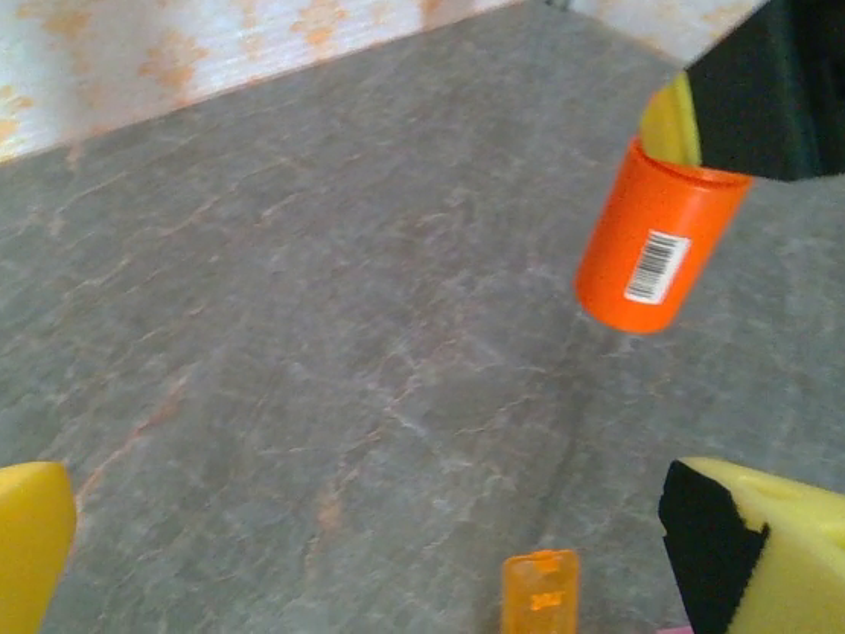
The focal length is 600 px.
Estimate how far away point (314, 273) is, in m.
0.380
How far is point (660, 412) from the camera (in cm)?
32.5
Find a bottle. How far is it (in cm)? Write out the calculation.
Pixel: (660, 246)
Endpoints: (599, 217), (705, 262)
Span in the image = √((705 - 599)² + (262 - 217)²) = 115 px
Actual span ≈ 5.0 cm
Depth = focal length · actual span / span in the image = 600 · 5.0 / 115 = 26.1 cm
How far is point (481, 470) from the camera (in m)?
0.296
